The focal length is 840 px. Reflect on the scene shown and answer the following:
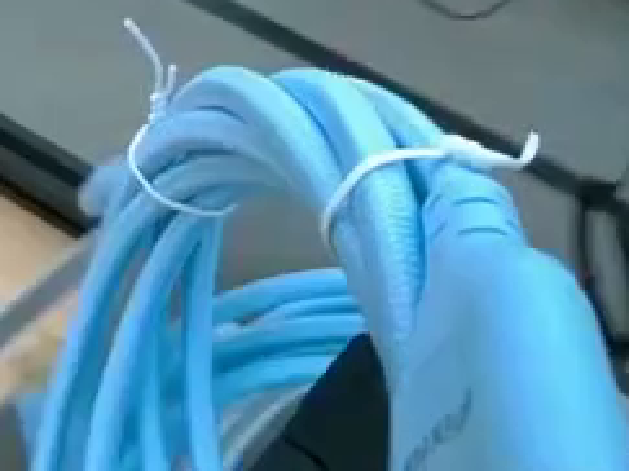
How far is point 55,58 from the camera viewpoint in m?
1.644

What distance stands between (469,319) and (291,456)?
1.9 cm

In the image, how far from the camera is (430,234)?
3.64 inches

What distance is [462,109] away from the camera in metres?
1.707

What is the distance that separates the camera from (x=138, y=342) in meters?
0.163

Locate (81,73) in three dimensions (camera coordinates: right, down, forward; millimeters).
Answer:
(-452, -315, 1624)

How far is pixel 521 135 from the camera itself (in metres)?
1.681

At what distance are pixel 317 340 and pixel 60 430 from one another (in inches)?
2.25

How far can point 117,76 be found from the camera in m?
1.634

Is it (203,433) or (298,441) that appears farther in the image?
(203,433)

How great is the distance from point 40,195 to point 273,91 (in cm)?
22.0

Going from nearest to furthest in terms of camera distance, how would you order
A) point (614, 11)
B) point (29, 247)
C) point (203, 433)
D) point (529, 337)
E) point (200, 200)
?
point (529, 337), point (200, 200), point (203, 433), point (29, 247), point (614, 11)

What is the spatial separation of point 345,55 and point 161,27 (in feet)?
1.285

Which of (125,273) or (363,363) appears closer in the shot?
(363,363)

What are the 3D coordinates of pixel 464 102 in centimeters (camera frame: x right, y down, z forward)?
(31.3, -27.7, 172.7)

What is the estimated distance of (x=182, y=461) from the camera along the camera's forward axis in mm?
172

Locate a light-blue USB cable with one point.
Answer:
(273,244)

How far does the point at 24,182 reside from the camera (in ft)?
1.030
